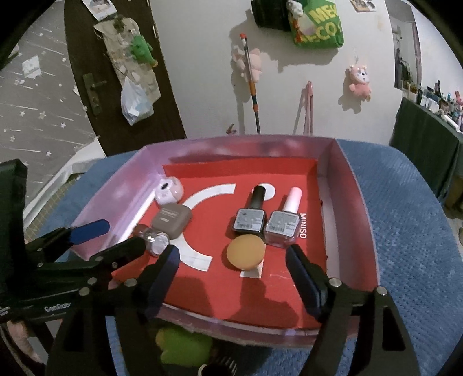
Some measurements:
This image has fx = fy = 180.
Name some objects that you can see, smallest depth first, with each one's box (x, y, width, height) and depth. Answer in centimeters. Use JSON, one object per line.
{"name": "round tan sponge", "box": [227, 234, 39, 36], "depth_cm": 16.4}
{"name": "pink nail polish bottle", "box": [264, 187, 38, 61], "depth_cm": 16.9}
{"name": "black nail polish bottle", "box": [233, 185, 33, 51], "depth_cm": 18.9}
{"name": "pink plastic tray", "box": [73, 135, 306, 212], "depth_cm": 25.9}
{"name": "white plastic bag", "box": [121, 76, 33, 50], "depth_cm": 80.6}
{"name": "pink plush toy", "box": [232, 47, 30, 35], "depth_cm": 89.2}

